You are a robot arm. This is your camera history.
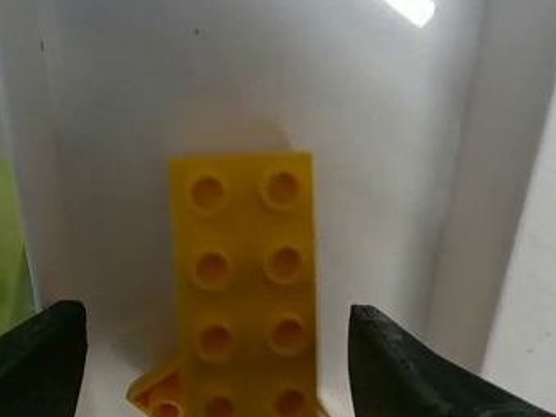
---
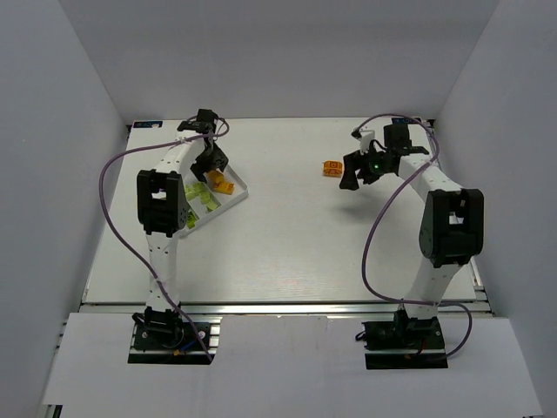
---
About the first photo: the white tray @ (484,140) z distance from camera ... 164 millimetres
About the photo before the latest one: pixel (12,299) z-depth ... 146 millimetres
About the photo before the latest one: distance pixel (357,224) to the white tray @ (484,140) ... 38 millimetres
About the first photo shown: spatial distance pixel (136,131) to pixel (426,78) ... 70 millimetres
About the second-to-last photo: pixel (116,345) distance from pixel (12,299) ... 42 millimetres
